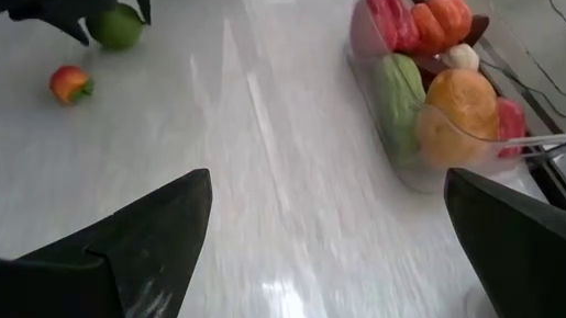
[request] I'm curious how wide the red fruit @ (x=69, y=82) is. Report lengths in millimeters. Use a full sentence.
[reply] The width across the red fruit @ (x=69, y=82) works out to 33 millimeters.
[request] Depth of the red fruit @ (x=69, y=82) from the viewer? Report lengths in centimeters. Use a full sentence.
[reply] From the lens, the red fruit @ (x=69, y=82) is about 32.2 centimeters away.
